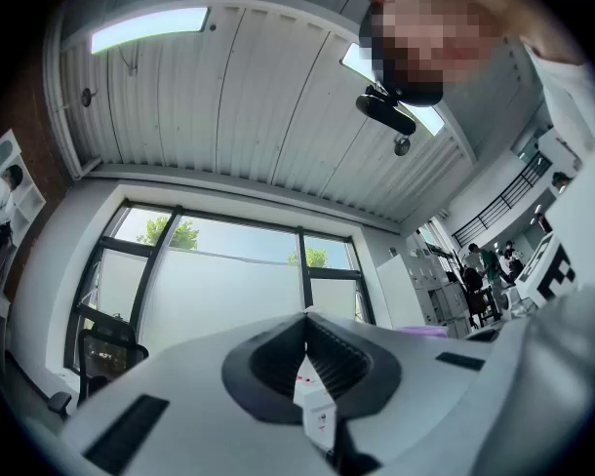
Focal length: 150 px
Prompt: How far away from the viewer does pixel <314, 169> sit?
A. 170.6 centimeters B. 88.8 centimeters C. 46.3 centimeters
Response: A

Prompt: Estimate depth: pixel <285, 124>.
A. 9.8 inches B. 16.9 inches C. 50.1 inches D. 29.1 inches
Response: C

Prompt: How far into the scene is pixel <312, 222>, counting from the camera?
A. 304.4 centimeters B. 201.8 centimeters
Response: B

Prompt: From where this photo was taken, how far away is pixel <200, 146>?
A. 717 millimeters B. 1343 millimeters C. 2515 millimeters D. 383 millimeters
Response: B

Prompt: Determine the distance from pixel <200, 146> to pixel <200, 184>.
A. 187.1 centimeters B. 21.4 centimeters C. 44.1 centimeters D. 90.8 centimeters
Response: C

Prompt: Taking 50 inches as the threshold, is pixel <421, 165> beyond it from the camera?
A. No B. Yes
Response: B

